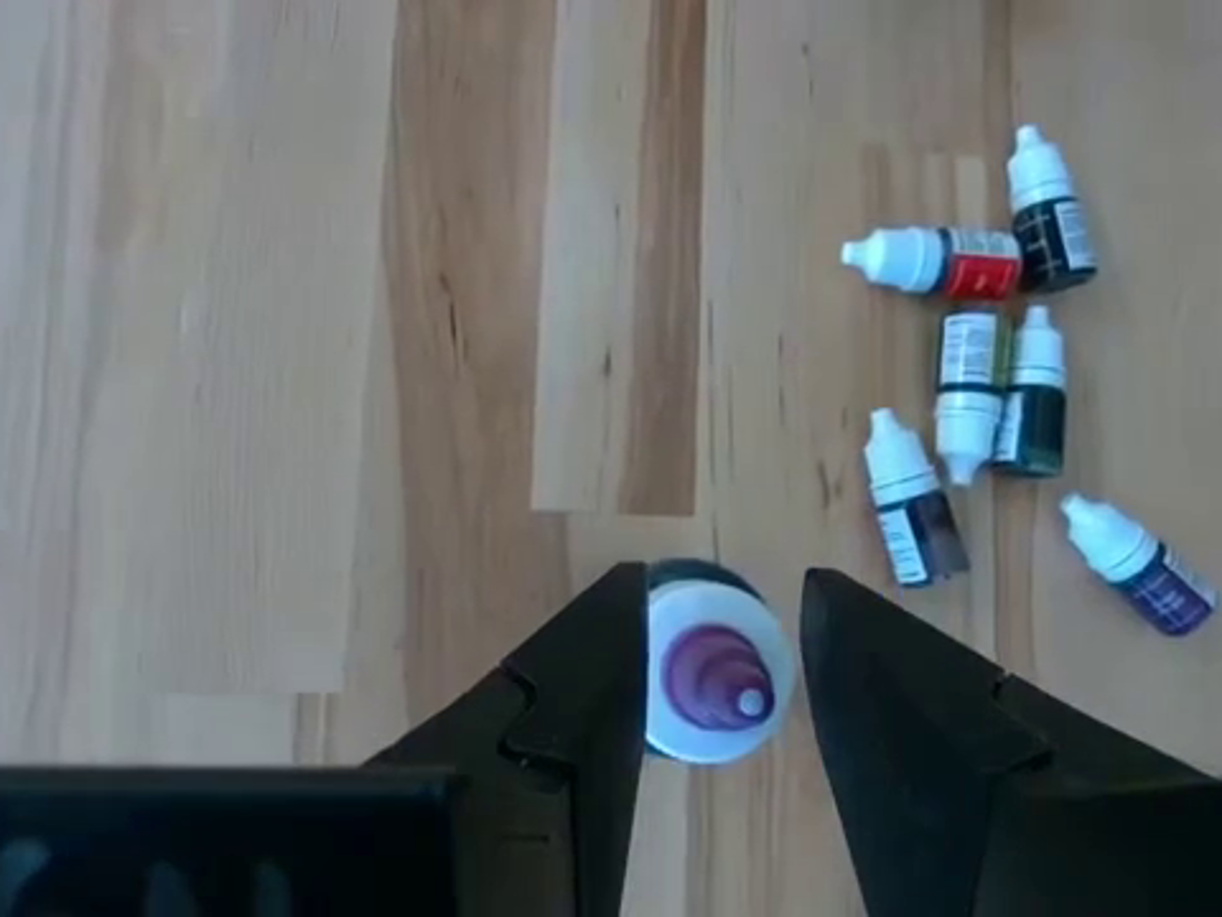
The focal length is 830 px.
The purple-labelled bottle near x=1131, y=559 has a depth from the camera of 22 centimeters.
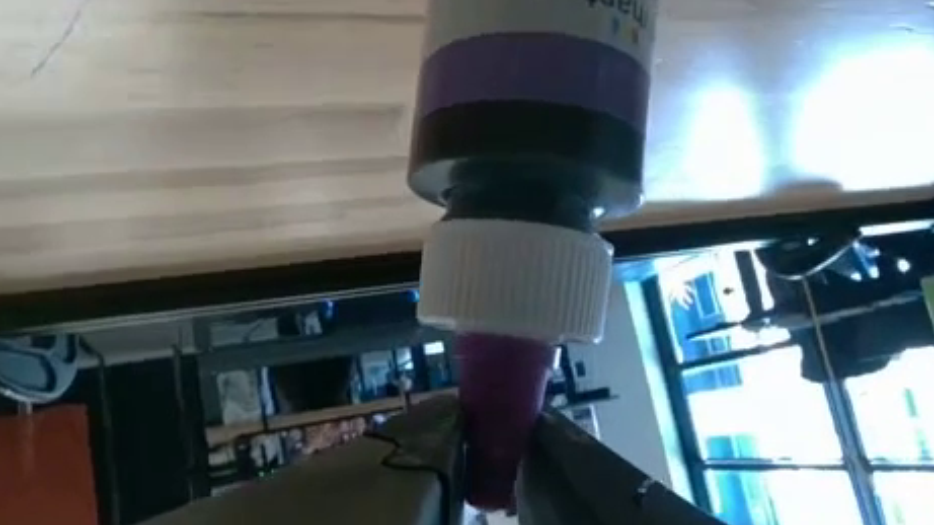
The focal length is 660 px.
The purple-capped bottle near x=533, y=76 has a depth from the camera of 8 centimeters.
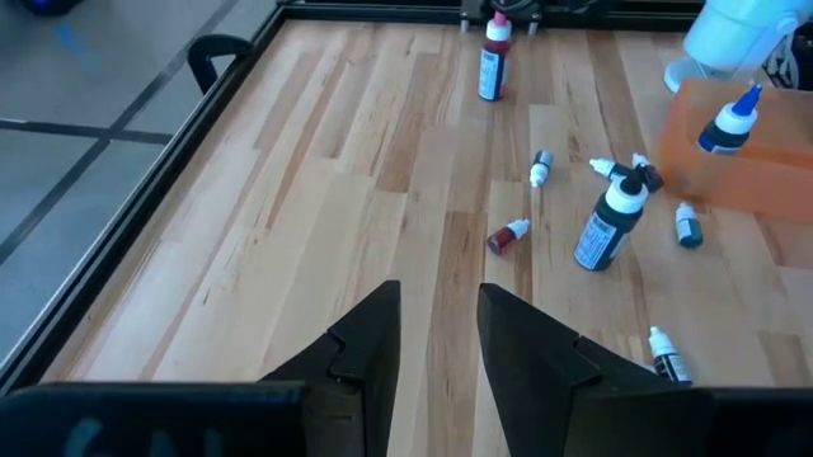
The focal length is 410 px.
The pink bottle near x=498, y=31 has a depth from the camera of 47 centimeters.
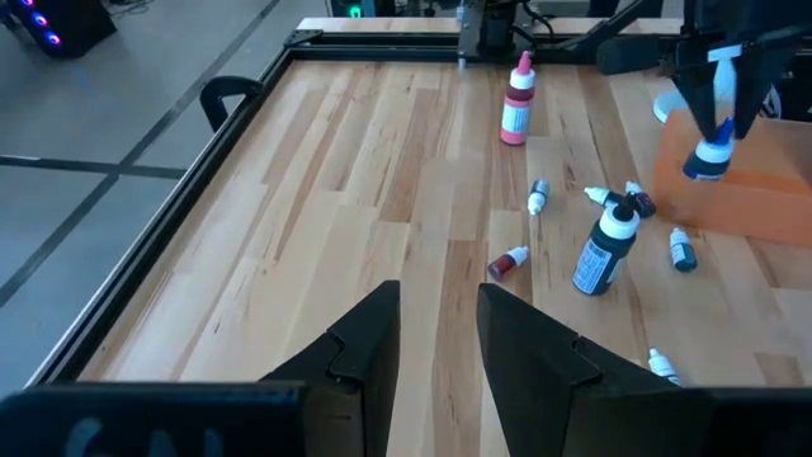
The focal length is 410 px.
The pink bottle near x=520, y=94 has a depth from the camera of 49 centimeters.
